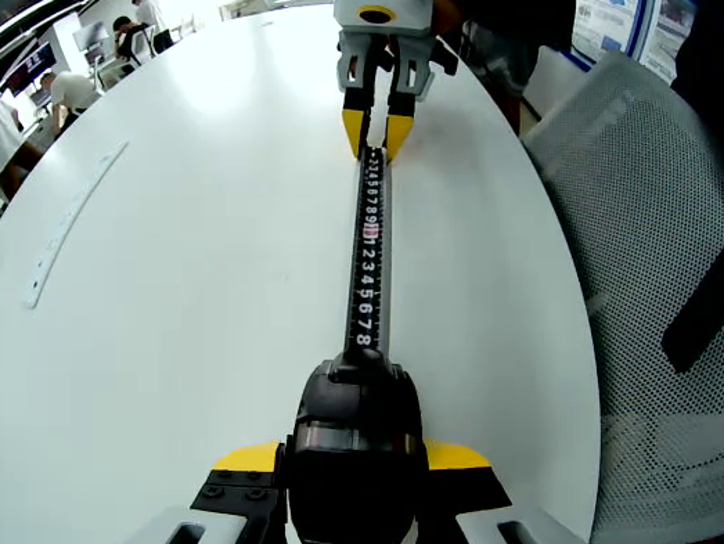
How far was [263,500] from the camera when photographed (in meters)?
0.06

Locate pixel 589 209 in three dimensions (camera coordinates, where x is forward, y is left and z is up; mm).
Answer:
(229, -229, 70)

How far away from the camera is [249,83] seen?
15.70 inches

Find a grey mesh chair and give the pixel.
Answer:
[659,298]

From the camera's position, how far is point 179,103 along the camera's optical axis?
0.39m

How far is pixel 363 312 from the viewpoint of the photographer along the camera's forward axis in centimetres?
18.4

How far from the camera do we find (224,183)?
10.10 inches

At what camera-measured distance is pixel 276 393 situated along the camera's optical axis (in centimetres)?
16.0

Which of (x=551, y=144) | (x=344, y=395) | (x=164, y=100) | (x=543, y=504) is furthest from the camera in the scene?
(x=164, y=100)

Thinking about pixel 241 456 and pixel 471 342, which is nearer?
pixel 241 456

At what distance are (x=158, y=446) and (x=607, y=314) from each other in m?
0.37

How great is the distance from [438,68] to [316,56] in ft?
0.78

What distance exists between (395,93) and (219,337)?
9.44 inches

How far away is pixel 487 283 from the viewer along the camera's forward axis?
20.0 cm

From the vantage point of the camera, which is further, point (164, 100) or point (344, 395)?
point (164, 100)

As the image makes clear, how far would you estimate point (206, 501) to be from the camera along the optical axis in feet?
0.18

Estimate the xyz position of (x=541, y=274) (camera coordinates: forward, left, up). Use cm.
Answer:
(20.5, -14.5, 0.1)

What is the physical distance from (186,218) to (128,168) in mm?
203
